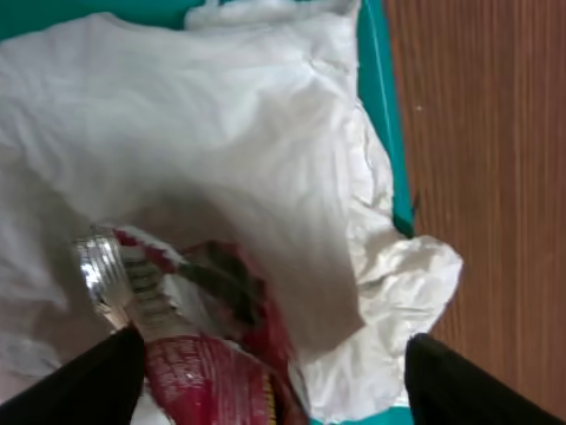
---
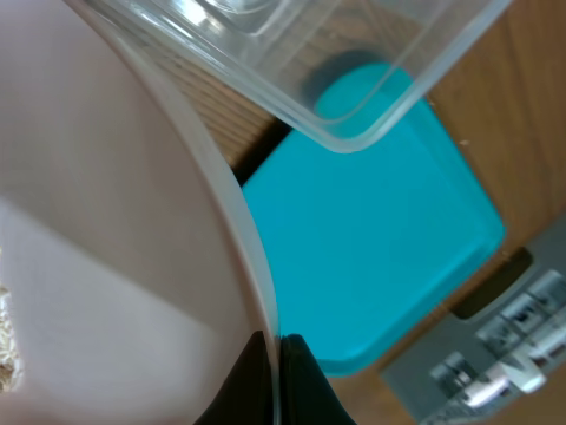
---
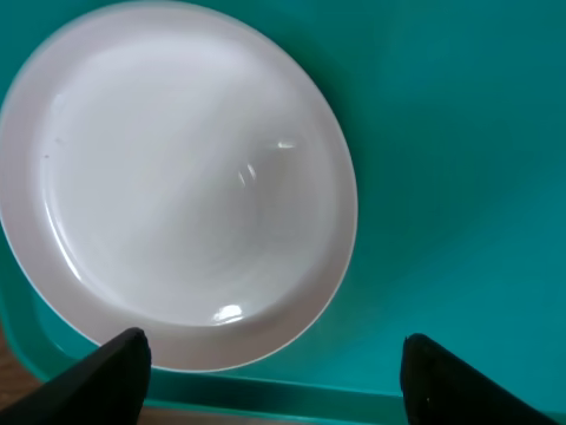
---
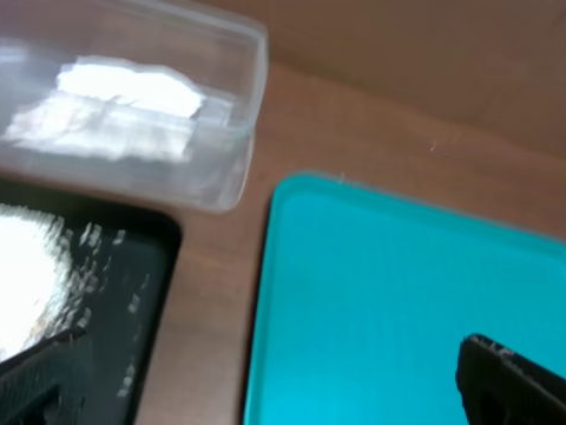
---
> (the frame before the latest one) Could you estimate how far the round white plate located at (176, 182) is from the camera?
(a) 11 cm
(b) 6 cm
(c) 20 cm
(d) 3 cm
(c) 20 cm
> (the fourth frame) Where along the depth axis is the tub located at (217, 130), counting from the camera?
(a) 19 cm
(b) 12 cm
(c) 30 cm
(c) 30 cm
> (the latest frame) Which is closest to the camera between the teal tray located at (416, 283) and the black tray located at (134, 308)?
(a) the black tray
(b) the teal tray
(a) the black tray
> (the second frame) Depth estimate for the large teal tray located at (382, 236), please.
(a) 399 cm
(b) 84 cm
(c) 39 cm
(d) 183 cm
(c) 39 cm
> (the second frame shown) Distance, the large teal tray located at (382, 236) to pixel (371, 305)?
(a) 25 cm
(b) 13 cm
(b) 13 cm
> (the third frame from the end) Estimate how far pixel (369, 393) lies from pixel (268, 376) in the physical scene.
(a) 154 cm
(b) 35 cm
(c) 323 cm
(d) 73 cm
(d) 73 cm
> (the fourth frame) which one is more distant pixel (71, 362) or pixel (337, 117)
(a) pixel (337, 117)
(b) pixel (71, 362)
(a) pixel (337, 117)
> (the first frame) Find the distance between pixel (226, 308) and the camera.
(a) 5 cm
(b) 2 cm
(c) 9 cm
(c) 9 cm
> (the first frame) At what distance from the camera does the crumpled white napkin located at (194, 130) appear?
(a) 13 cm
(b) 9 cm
(b) 9 cm
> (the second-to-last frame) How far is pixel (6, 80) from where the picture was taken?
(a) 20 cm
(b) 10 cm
(a) 20 cm
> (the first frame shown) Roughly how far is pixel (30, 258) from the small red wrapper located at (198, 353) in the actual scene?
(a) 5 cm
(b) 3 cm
(a) 5 cm
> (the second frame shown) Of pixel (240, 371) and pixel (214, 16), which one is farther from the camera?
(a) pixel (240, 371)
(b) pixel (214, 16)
(b) pixel (214, 16)
